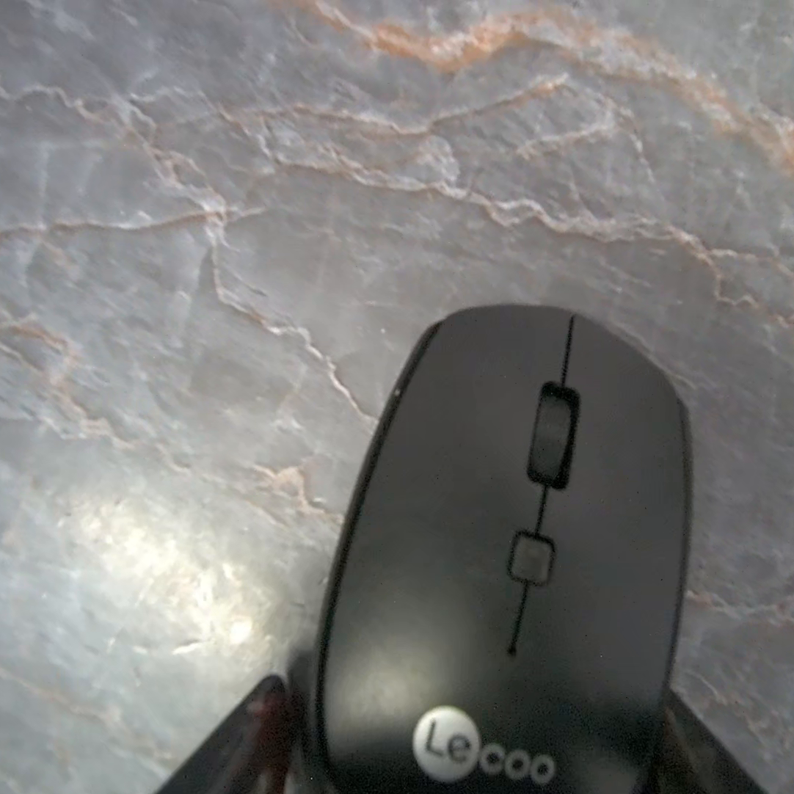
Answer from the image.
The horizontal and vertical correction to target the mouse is 0.7 cm to the right and 2.9 cm up.
